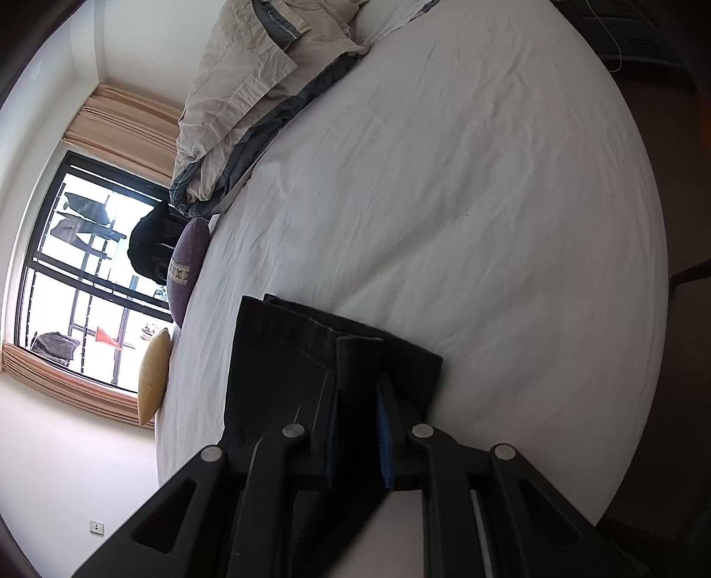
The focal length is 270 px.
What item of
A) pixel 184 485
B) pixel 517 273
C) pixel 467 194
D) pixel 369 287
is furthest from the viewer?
pixel 369 287

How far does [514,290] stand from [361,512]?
0.12 meters

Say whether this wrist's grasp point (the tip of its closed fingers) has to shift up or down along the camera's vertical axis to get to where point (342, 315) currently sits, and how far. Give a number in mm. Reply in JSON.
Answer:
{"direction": "up", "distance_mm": 31}

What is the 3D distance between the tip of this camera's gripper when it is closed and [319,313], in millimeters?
66

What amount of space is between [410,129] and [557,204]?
143 mm

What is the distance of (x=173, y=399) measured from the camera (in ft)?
2.11

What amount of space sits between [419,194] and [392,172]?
4.2cm

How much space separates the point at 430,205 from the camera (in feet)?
0.47

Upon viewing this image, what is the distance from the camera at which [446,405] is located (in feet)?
0.34

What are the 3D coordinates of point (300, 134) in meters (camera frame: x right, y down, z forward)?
(-0.110, -0.346, 0.467)

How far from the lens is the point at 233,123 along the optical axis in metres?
0.58

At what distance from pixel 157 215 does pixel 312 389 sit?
2.30m

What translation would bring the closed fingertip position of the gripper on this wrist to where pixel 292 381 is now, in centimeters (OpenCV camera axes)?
(-4.5, 1.5, 5.2)

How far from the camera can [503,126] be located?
11.8 cm

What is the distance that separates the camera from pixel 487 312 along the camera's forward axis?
10.3 cm

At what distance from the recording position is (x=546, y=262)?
0.288 feet

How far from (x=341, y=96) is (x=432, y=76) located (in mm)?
265

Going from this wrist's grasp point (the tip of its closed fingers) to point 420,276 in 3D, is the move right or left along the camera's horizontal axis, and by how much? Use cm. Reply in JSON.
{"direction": "right", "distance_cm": 3.2}

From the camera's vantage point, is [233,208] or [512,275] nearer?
[512,275]

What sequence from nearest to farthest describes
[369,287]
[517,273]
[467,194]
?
[517,273], [467,194], [369,287]

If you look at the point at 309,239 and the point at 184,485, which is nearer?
the point at 184,485

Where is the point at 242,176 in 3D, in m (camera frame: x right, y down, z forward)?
(-0.372, -0.430, 0.776)

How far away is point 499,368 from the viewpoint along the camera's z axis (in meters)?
0.09

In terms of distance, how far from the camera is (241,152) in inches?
27.33

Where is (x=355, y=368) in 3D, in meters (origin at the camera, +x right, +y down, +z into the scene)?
(0.000, 0.025, 0.109)

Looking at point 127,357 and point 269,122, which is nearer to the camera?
point 269,122

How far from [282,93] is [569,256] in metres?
0.75
